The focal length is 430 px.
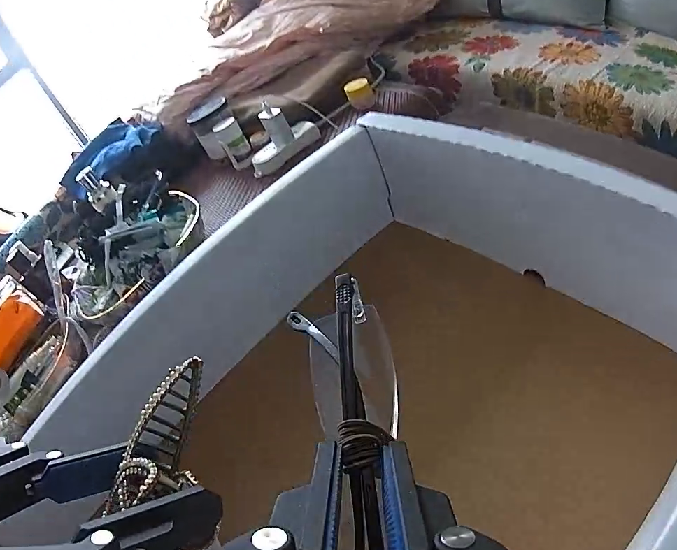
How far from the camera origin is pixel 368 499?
11.2cm

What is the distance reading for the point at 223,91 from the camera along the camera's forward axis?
2.888 ft

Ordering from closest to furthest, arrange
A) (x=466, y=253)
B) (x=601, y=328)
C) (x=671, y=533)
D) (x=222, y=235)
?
1. (x=671, y=533)
2. (x=601, y=328)
3. (x=222, y=235)
4. (x=466, y=253)

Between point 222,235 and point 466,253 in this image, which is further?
point 466,253

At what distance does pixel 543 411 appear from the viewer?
21.8 centimetres

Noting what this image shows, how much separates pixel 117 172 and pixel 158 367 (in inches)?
26.09

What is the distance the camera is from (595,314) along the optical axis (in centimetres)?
24.8

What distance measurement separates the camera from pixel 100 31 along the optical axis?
2203mm

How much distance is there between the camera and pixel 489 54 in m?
0.81

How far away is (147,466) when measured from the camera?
0.481ft

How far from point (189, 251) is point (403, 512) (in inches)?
21.17

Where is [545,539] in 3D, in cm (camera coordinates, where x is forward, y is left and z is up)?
(16.9, -10.6, -13.0)

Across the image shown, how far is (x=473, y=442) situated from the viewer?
0.732ft

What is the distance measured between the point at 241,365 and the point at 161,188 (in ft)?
1.38

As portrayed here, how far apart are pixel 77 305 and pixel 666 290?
69.1cm

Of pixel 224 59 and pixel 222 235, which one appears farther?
pixel 224 59

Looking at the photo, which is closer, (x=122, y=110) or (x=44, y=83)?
(x=44, y=83)

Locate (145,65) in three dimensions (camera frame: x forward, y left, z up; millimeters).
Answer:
(2541, 1331, 1511)

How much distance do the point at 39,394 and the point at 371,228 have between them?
501 millimetres

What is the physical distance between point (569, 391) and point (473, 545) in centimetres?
18.8

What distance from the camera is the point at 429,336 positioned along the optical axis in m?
0.29

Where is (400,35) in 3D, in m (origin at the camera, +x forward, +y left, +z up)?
(1.099, -0.167, 0.700)

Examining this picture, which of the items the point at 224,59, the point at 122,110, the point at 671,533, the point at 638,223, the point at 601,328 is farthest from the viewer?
the point at 122,110
